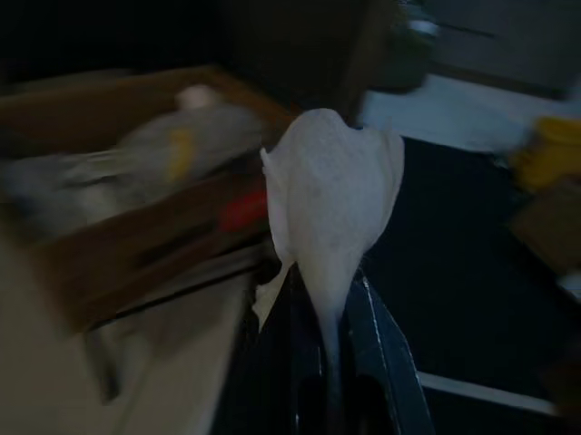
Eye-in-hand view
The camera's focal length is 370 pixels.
In camera coordinates, the white scrap seen at (330, 195) has a depth of 0.085 metres.
Out of pixel (480, 400) and pixel (306, 169), the one further from the camera is pixel (480, 400).
Measured from the camera, pixel (172, 189) is 0.480 metres away.
The distance between the lens and pixel (208, 179) is 0.514 metres.
In this photo, of pixel (117, 301) and pixel (178, 332), the one closer to the camera is pixel (117, 301).
The actual distance between the white scrap seen at (330, 195) and pixel (172, 189) is close to 0.429 metres.
The camera sees pixel (311, 230) at a depth of 0.082 metres.
